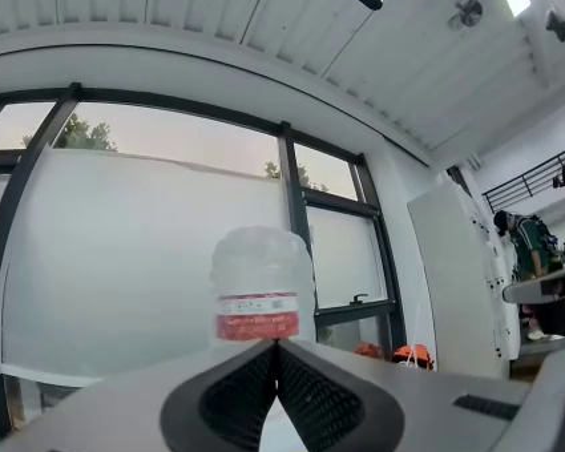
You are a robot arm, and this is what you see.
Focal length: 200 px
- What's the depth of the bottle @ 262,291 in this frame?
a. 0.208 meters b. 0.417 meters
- b
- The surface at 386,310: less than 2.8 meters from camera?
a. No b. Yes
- b
